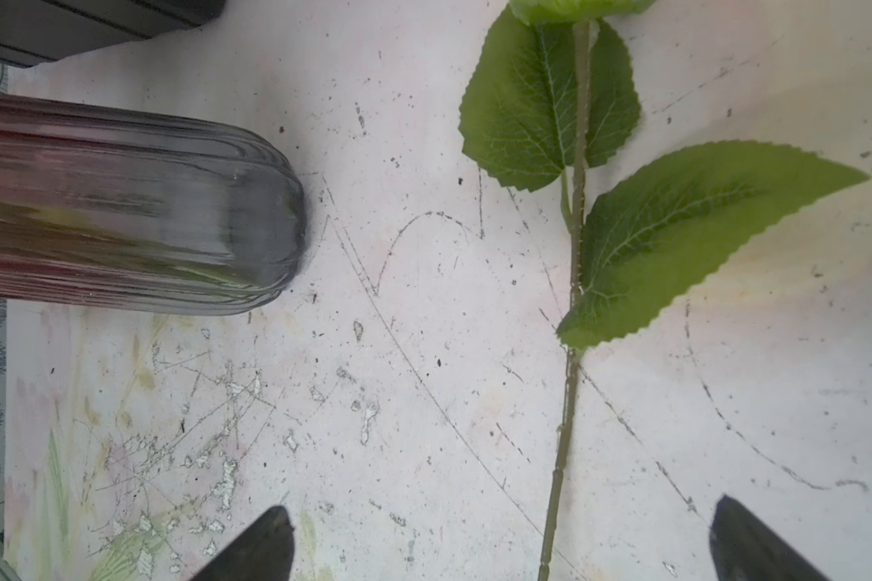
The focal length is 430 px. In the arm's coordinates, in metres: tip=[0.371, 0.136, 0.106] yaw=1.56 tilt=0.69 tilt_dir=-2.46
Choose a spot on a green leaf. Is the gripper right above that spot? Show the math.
Green leaf: at (675, 219)
Spot straight below the gripper: (602, 427)
Gap right in the picture: about 0.032 m
Gap up in the picture: about 0.069 m
Picture right, in the arm's axes = (cos(yaw), sin(yaw)) = (cos(1.56), sin(1.56)) = (0.011, 1.000)
Picture up, in the arm's axes = (-sin(yaw), cos(yaw)) = (-1.000, 0.011)
Move = gap right * picture right + gap up * picture up = 0.032 * (0.011, 1.000) + 0.069 * (-1.000, 0.011) = (-0.069, 0.033) m
Goal = tip + move = (0.371, 0.136) + (-0.069, 0.033) = (0.302, 0.169) m
Length of the move = sqrt((-0.069)^2 + 0.033^2) = 0.076 m
Lined up (within 0.02 m)? 0.076 >= 0.02, so no
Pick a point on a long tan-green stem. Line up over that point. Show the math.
Long tan-green stem: at (586, 80)
Spot straight below the gripper: (602, 427)
Gap right in the picture: about 0.001 m
Gap up in the picture: about 0.123 m
Picture right, in the arm's axes = (cos(yaw), sin(yaw)) = (cos(1.56), sin(1.56)) = (0.011, 1.000)
Picture up, in the arm's axes = (-sin(yaw), cos(yaw)) = (-1.000, 0.011)
Move = gap right * picture right + gap up * picture up = 0.001 * (0.011, 1.000) + 0.123 * (-1.000, 0.011) = (-0.123, 0.002) m
Goal = tip + move = (0.371, 0.136) + (-0.123, 0.002) = (0.248, 0.138) m
Length of the move = sqrt((-0.123)^2 + 0.002^2) = 0.123 m
Lined up before moving (within 0.02 m)? 0.123 >= 0.02, so no
